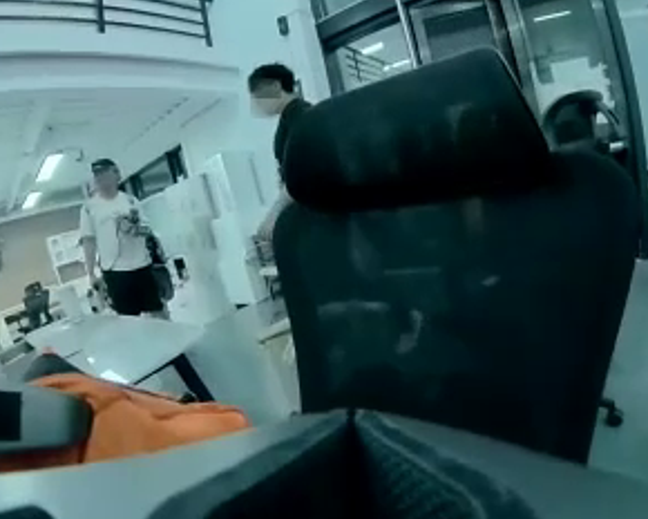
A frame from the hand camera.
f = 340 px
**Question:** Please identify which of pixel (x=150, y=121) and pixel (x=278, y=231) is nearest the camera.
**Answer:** pixel (x=278, y=231)

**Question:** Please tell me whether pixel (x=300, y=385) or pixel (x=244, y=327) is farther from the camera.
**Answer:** pixel (x=244, y=327)

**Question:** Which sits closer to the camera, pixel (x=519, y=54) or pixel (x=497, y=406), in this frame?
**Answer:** pixel (x=497, y=406)

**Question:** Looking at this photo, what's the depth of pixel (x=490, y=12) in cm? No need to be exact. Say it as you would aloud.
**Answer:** two hundred twenty centimetres

